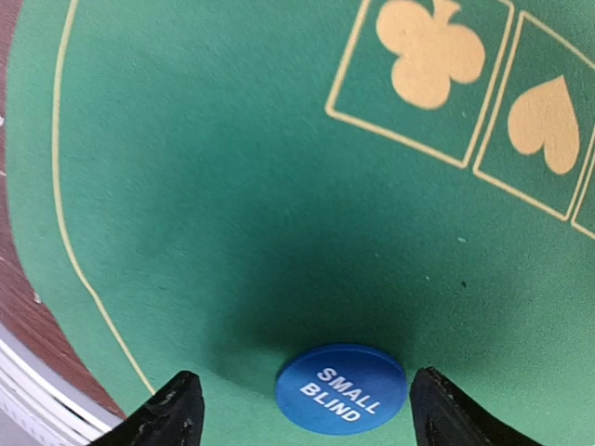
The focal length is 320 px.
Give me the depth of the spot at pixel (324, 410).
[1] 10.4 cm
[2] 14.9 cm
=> [1]
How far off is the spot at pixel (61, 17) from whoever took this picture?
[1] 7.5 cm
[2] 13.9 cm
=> [1]
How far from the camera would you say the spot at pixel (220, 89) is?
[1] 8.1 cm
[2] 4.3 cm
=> [1]
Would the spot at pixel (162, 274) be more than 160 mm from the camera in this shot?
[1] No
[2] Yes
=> [1]
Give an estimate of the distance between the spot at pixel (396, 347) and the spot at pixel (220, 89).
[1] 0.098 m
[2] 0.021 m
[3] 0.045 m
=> [1]
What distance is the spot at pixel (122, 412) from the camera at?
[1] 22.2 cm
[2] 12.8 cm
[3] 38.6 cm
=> [2]
